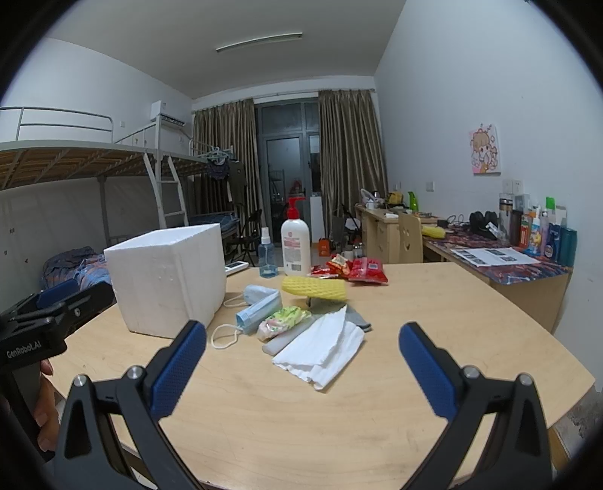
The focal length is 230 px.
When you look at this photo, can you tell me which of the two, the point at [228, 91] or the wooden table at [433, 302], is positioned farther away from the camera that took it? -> the point at [228, 91]
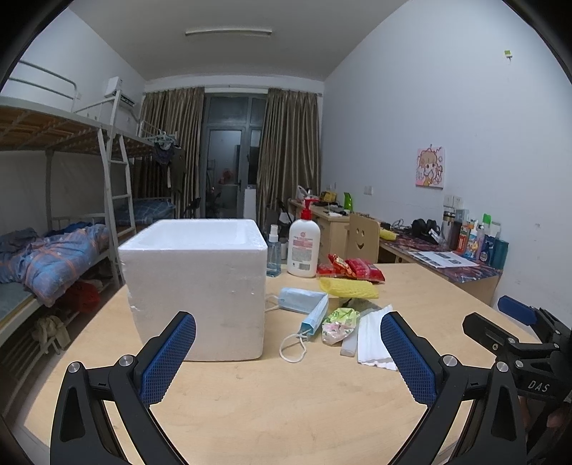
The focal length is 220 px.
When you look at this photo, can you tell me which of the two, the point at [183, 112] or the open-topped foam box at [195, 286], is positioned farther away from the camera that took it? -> the point at [183, 112]
